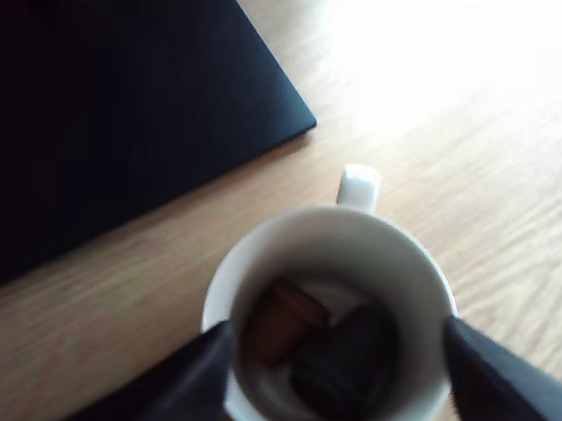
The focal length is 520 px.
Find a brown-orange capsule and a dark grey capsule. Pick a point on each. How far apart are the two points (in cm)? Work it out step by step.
Brown-orange capsule: at (281, 318), depth ≈ 21.7 cm
Dark grey capsule: at (344, 361), depth ≈ 20.6 cm
Offset in the image plane ≈ 2.9 cm
Depth offset = 21.7 - 20.6 = 1.1 cm
Distance = sqrt(offset in the image plane^2 + depth offset^2) = sqrt(2.9^2 + 1.1^2) = 3.1 cm
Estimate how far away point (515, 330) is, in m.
0.249
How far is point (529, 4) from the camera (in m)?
0.317
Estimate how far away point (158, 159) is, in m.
0.263
